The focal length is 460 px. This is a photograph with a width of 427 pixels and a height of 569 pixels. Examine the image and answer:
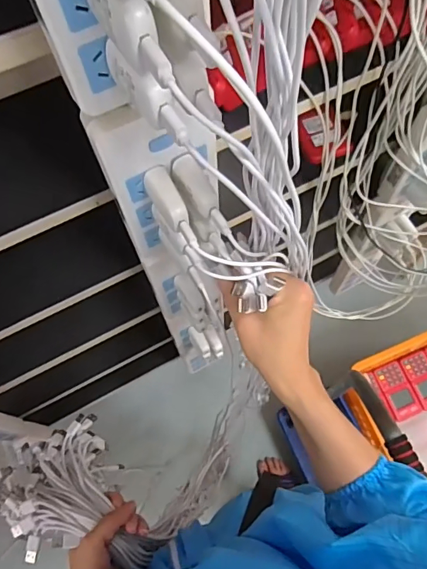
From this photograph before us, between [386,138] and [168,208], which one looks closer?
[168,208]

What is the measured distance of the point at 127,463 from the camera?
52.33 inches

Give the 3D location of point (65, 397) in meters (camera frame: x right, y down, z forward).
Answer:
(-0.282, 0.217, 0.880)

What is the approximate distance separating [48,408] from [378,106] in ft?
2.505

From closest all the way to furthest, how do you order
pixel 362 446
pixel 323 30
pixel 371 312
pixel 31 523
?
pixel 362 446 → pixel 323 30 → pixel 31 523 → pixel 371 312

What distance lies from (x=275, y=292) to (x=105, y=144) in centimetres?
18.4

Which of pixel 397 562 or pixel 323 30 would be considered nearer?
pixel 397 562

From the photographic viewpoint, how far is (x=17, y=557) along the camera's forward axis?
130.5cm

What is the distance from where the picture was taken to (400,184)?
27.34 inches

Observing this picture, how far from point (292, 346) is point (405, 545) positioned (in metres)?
0.177

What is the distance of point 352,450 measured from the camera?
0.399 meters

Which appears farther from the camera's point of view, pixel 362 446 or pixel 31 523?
pixel 31 523

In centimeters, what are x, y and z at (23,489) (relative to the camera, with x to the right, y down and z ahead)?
(-23.4, 25.4, 56.7)

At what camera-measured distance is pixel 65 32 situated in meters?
0.252

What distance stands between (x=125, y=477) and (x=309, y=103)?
1188mm

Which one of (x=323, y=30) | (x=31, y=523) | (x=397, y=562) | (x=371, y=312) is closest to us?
(x=397, y=562)

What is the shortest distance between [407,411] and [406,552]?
2.774 ft

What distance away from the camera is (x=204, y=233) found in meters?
0.414

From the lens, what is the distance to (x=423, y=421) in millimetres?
1020

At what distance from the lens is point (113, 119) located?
322 mm

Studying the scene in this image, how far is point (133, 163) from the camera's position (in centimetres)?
36.2

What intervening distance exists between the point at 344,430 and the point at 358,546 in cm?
13.6

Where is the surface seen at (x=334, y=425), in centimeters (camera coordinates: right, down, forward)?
(10.9, 12.6, 40.2)
